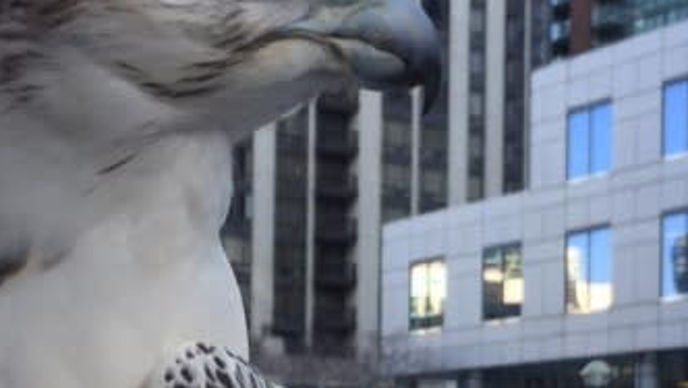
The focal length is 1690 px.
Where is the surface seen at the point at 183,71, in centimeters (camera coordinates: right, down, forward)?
(-14, -11, 147)

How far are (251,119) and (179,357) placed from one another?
239 millimetres

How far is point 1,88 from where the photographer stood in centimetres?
148

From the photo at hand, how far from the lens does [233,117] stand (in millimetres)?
1525

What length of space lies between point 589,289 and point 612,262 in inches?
53.1

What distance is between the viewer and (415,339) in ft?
189

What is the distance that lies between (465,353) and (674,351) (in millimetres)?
9320

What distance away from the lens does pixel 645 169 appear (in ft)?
160

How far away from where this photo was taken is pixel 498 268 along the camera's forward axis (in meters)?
54.5

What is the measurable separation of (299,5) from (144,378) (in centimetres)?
38

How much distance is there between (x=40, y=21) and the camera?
4.84 ft

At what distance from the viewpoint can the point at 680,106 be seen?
158 ft

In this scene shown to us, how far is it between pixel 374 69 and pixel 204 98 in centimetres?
19

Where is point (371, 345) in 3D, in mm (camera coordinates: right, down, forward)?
(981, 5313, 59222)

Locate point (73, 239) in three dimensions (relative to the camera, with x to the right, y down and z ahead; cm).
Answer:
(-23, 4, 146)

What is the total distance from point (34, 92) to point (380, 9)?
35 centimetres

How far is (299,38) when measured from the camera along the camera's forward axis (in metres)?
1.54

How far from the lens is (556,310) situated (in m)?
52.1
